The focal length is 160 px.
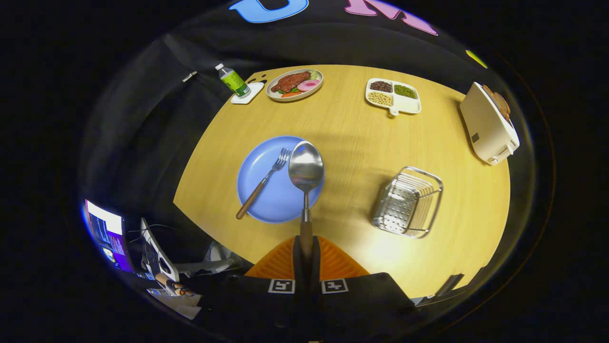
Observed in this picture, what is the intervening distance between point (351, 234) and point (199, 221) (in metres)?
0.42

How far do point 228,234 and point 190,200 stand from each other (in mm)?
217

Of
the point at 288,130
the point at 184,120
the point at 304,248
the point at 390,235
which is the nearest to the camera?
the point at 304,248

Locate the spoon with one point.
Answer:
[306, 168]

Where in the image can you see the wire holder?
[407,202]

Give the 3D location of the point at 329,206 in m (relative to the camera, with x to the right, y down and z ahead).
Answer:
(0.040, 0.060, 0.283)

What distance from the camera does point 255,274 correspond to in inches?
2.98

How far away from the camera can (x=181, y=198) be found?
0.42m

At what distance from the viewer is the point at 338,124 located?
1.125 ft

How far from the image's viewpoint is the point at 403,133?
0.962 ft

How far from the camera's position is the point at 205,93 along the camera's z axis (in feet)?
2.21

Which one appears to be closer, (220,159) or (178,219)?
(220,159)

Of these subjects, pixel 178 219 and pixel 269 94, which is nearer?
pixel 269 94

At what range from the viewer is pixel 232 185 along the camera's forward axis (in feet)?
1.20

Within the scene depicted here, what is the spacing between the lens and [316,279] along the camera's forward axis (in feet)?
0.23

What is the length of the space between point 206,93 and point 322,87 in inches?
30.92

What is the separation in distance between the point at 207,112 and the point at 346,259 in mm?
1101

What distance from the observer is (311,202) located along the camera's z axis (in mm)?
275

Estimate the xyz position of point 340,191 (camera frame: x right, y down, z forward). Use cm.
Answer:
(6.1, 3.0, 28.7)
